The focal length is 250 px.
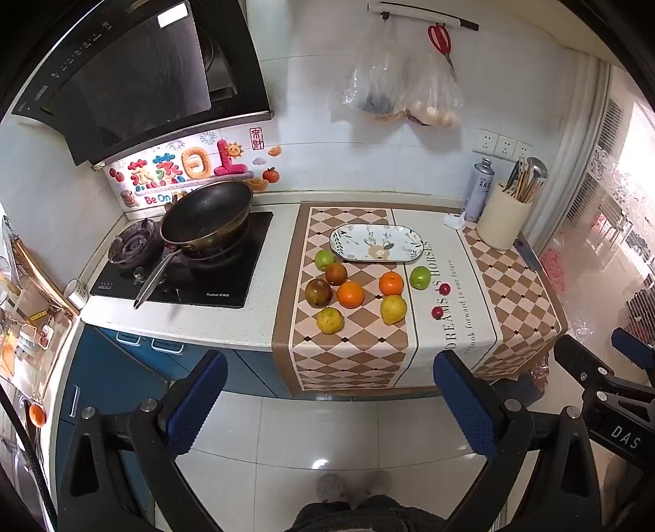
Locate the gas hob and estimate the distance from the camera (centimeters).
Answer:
[180,283], 66.0 centimeters

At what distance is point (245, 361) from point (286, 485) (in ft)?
2.554

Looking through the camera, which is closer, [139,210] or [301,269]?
[301,269]

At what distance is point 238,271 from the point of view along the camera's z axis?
682 millimetres

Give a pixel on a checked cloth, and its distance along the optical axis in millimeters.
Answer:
[353,351], 541 millimeters

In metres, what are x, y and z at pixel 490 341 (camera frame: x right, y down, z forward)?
(0.410, 0.163, 0.523)

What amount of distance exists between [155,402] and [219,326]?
0.553 meters

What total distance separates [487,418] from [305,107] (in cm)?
81.1

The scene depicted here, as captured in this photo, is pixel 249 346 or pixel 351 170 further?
pixel 351 170

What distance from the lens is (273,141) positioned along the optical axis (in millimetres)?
725

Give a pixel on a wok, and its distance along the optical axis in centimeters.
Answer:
(206, 217), 75.3 centimeters

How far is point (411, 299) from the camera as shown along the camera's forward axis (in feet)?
2.006

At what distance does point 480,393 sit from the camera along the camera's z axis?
0.074 m

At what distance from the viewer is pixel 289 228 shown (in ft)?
2.634

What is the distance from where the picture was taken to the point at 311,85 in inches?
22.65

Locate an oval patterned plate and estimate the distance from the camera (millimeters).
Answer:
[412,237], 734 millimeters

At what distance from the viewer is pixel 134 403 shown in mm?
816

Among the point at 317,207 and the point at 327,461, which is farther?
the point at 327,461

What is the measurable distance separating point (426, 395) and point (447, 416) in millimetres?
174

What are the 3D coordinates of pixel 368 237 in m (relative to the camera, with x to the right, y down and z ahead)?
(0.122, -0.120, 0.752)

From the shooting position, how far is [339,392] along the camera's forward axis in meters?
0.756
